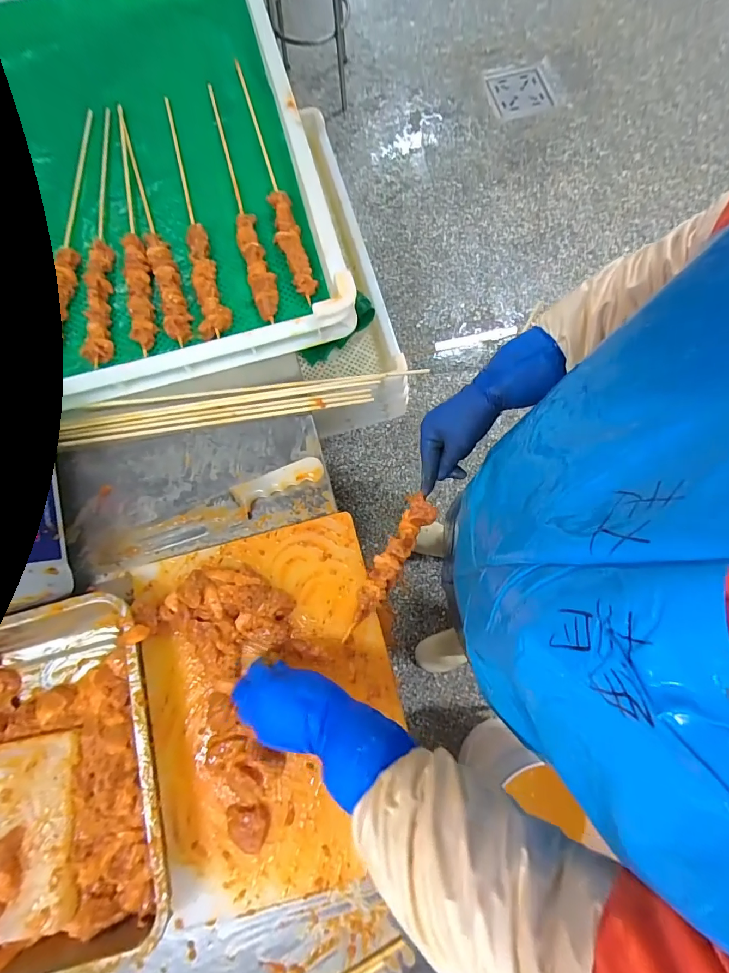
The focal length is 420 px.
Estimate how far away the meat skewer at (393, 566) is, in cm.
48.6
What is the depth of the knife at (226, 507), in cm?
54.1
